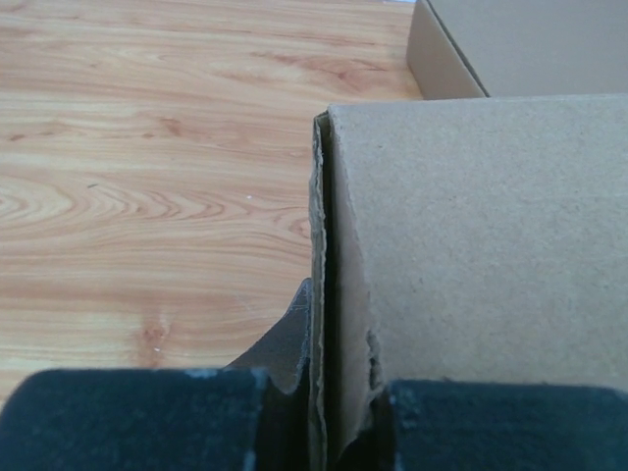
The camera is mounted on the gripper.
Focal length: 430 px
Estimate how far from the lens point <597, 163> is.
~10 cm
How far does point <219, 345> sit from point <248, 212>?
~10 cm
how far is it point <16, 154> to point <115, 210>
~10 cm
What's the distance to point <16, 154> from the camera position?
~32 cm
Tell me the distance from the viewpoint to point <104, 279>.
~26 cm
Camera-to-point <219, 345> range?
~24 cm
